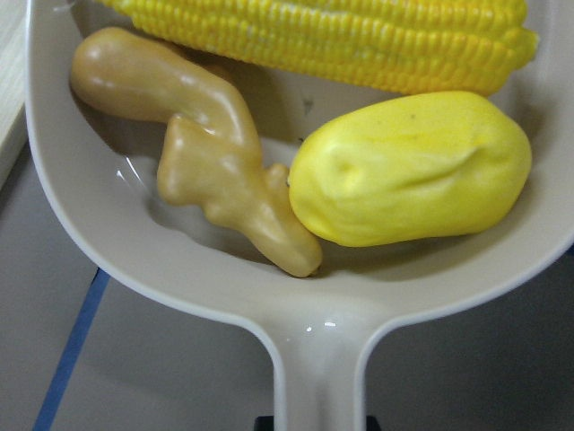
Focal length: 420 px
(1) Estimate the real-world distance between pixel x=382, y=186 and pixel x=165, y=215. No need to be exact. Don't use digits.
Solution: ten centimetres
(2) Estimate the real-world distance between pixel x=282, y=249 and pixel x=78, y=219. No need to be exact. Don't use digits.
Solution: eight centimetres
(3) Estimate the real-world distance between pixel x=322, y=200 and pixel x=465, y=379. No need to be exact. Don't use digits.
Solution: thirteen centimetres
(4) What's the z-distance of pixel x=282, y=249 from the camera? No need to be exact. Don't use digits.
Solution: seventeen centimetres
